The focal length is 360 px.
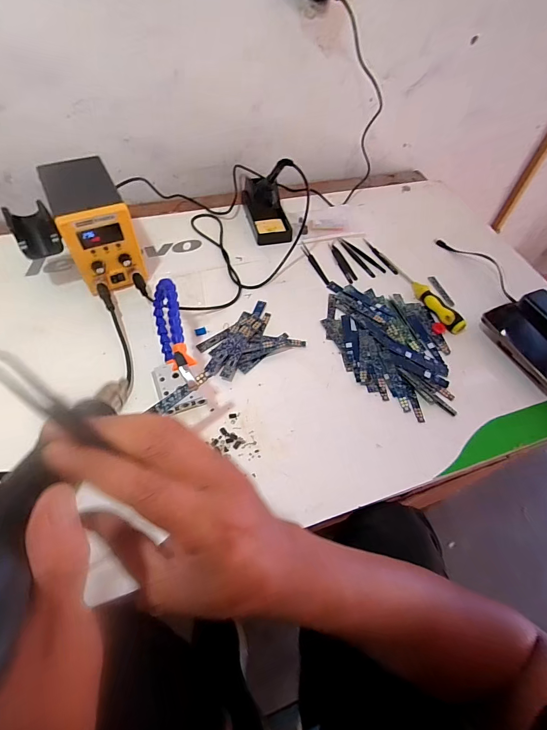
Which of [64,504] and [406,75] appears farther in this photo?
[406,75]

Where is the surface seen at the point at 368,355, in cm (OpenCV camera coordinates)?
(14.4, -1.4, 54.5)

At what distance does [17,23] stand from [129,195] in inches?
11.01

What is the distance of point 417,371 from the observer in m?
0.527

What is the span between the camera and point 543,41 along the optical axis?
768 millimetres

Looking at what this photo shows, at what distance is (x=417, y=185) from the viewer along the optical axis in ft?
2.676

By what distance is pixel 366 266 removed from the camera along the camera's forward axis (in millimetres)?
661

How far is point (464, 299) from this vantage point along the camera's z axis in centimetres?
67.5

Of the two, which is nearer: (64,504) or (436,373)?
(64,504)

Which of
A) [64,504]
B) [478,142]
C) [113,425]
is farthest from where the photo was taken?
[478,142]

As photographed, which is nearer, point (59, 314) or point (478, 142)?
point (59, 314)

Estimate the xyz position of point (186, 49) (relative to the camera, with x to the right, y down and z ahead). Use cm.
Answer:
(-14.4, -52.3, 60.0)

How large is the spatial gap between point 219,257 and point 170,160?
258 mm

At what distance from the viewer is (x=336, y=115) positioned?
0.747 meters

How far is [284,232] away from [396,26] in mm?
439

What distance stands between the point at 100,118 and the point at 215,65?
222mm

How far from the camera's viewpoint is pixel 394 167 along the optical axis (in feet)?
2.887

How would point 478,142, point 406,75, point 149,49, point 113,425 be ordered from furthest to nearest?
1. point 478,142
2. point 406,75
3. point 149,49
4. point 113,425

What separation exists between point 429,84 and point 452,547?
116.9 cm

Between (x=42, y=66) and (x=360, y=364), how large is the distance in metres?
0.675

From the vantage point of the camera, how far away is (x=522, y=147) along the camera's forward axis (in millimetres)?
957

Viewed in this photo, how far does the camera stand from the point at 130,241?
0.548m

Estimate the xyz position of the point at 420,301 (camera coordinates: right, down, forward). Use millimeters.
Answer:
(253, -109, 613)
